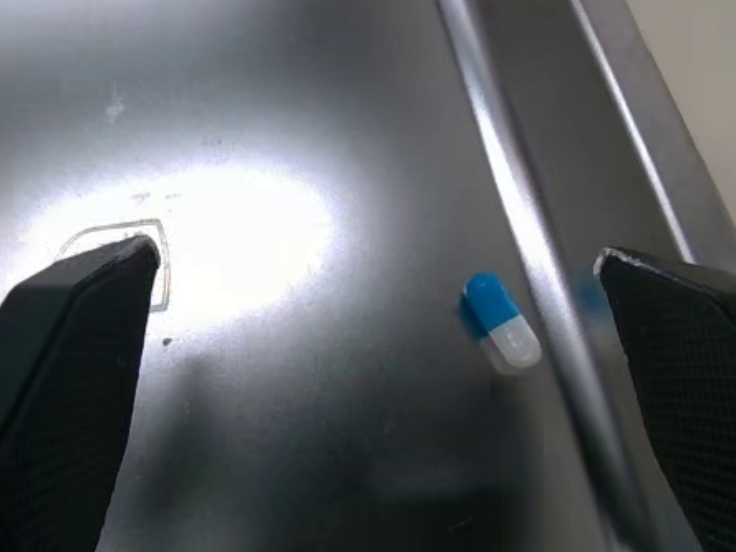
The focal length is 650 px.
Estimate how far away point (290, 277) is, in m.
0.13
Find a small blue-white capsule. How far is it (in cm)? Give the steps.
Pixel: (509, 335)
Opposite edges: (476, 275), (523, 368)
Size in pixels = sqrt((523 - 476)**2 + (368 - 275)**2) = 104 px
True size ~ 2.0 cm
Distance from the camera = focal length * true size / size in pixels = 650 * 2.0 / 104 = 12.5 cm
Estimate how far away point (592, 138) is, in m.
0.12
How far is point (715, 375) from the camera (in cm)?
7.2
